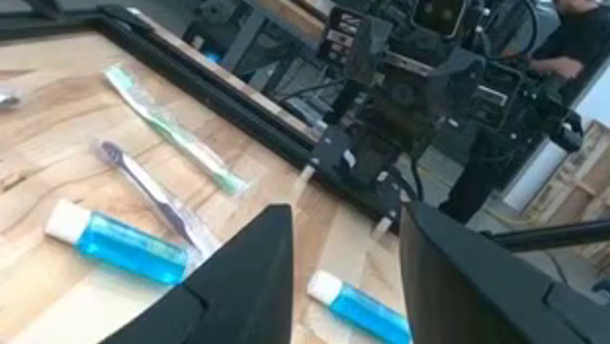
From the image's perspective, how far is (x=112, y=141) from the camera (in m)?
0.542

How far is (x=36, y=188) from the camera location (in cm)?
42.3

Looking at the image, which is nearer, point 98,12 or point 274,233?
point 274,233

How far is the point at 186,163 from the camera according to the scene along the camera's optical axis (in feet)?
1.952

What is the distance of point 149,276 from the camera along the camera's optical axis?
0.408m

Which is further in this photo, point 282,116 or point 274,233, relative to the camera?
point 282,116

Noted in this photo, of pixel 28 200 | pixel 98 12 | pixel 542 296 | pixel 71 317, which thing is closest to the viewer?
pixel 542 296

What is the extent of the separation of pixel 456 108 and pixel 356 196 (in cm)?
21.5

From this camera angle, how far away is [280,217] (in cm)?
10.0

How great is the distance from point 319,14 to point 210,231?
164.9 centimetres

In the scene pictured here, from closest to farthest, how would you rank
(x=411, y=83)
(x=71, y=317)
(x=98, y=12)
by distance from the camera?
(x=71, y=317) → (x=411, y=83) → (x=98, y=12)

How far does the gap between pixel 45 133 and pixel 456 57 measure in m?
0.345

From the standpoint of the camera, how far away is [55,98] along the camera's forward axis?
54.6 centimetres

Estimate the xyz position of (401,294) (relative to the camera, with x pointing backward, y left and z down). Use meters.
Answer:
(-0.626, -0.093, 0.116)

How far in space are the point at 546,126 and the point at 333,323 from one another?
4.809 feet

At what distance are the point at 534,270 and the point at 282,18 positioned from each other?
1.939 metres

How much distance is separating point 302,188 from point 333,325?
0.226 meters

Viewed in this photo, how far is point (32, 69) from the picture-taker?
0.565m

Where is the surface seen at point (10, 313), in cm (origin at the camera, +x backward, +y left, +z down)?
(-32.7, 15.0, 7.2)

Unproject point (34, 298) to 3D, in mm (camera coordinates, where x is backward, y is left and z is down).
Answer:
(-344, 146, 67)

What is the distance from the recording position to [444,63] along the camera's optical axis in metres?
0.547

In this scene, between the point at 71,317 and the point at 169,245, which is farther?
the point at 169,245

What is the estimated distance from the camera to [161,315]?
0.221 ft
